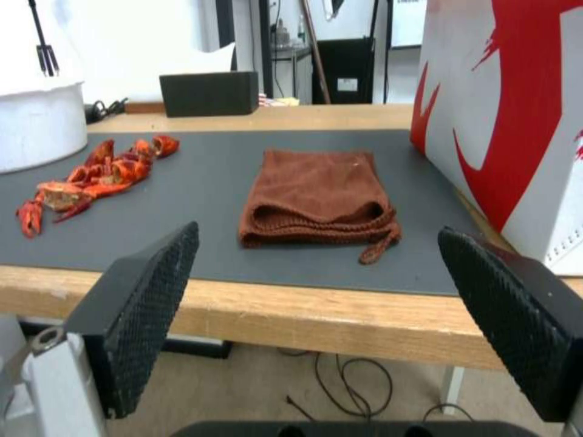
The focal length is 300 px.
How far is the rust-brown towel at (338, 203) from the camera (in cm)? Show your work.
True size ≈ 14.0 cm
Opposite edges: (250, 191), (395, 212)
Apparent size = √((395 − 250)² + (212 − 191)²) = 147 px
Distance from the camera = focal length × true size / apparent size = 300 × 14.0 / 147 = 28.6 cm
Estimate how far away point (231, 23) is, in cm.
91.7
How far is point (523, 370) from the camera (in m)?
0.08
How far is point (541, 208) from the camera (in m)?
0.20
